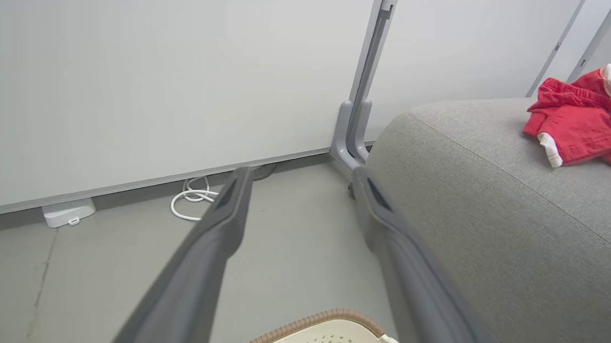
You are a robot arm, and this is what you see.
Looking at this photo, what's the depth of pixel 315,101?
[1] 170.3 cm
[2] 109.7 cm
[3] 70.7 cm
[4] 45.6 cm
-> 3
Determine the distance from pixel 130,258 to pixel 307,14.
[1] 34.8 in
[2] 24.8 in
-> 2
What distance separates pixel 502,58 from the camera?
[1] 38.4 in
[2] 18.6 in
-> 1
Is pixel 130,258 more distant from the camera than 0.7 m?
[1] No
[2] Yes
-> 1
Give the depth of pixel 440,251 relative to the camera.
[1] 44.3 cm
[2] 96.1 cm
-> 1
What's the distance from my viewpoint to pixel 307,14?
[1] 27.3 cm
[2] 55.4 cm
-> 2
